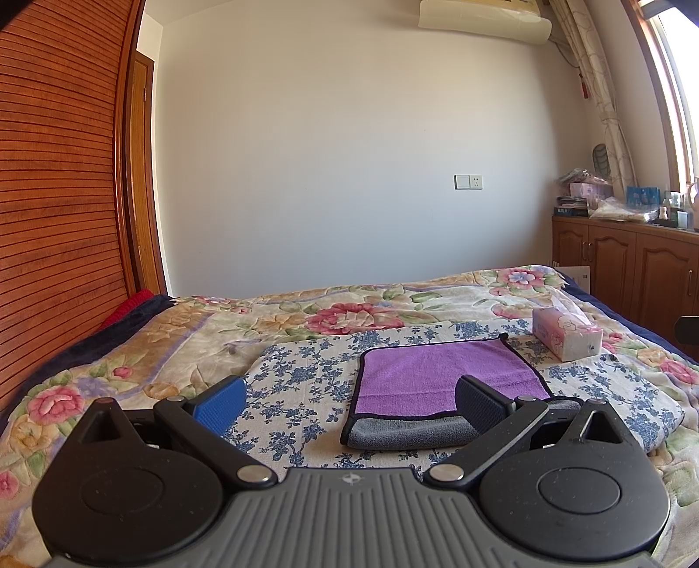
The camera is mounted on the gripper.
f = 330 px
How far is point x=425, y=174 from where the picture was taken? about 1.727 m
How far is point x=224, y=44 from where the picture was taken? about 1.472 m
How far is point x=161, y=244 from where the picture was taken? about 1.810 m
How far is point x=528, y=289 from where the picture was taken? about 0.984 m
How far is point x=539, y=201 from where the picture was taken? about 1.734 m
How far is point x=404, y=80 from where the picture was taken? about 1.568 m
